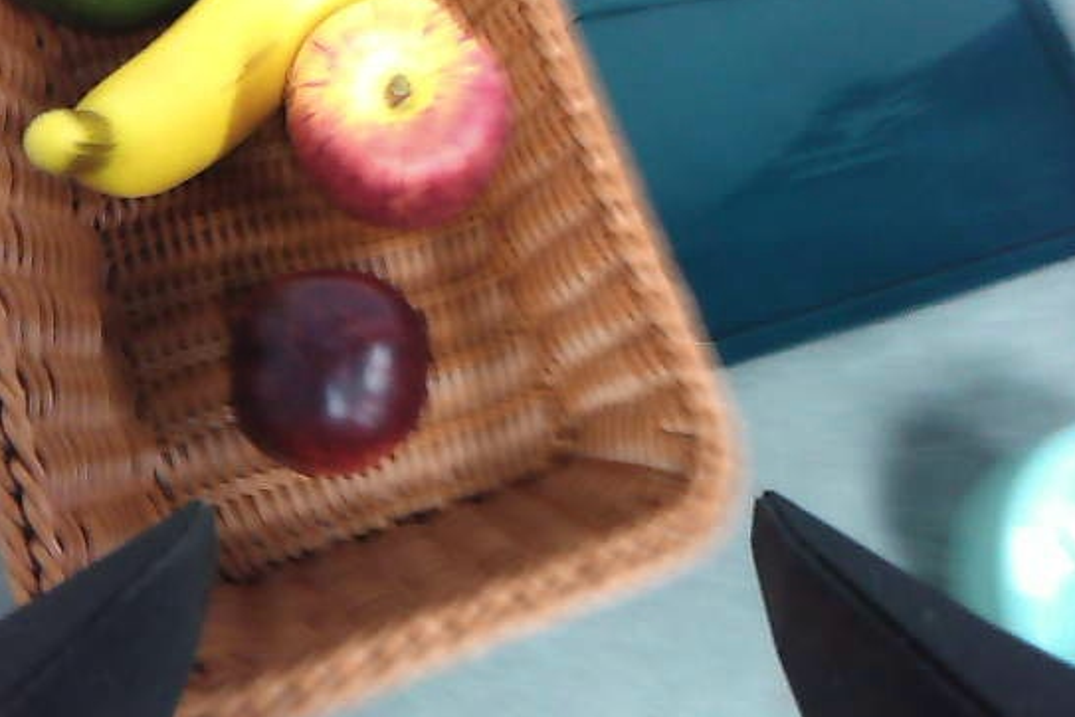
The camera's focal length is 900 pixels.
If the yellow banana were mistakenly moved to exactly where the red apple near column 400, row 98 is, would it shift to the left or right?
right
If some code reports x(the yellow banana) < x(the red apple) for this photo, which way across the image, right or left, does its x-axis run?
right
